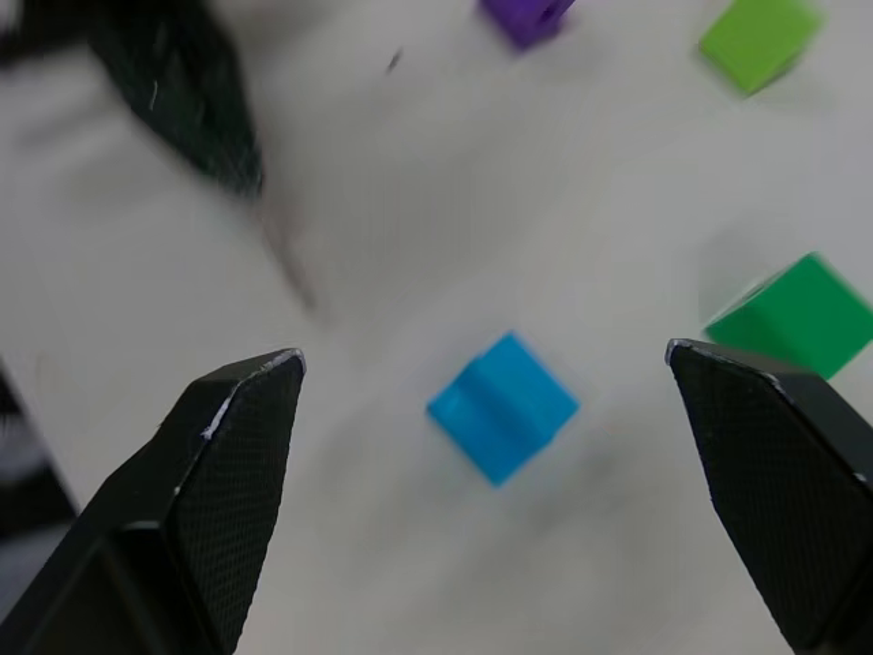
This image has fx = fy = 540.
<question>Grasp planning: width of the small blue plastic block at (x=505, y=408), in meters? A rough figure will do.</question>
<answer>0.03 m</answer>
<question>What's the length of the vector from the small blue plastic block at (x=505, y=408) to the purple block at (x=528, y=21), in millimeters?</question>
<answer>145 mm</answer>
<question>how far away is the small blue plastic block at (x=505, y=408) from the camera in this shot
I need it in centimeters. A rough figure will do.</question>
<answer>15 cm</answer>
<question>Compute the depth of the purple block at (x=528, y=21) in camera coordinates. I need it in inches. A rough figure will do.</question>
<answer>8 in</answer>
